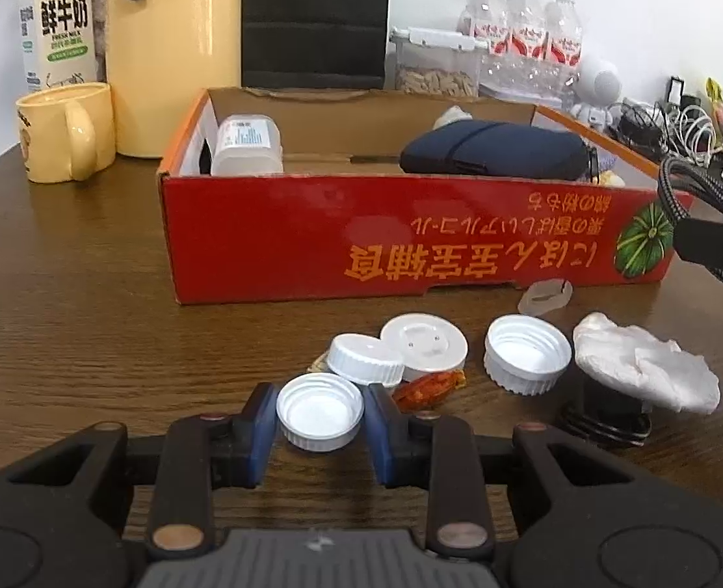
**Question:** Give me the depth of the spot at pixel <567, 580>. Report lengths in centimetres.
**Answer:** 5.0

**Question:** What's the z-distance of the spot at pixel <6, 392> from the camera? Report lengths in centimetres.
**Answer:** 17.2

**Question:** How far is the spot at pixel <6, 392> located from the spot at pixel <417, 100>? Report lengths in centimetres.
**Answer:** 40.0

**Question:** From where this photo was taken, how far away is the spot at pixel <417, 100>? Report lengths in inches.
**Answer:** 16.7

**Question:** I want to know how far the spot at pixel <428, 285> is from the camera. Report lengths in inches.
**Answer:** 10.3

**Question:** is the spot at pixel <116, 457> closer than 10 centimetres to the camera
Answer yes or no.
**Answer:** Yes

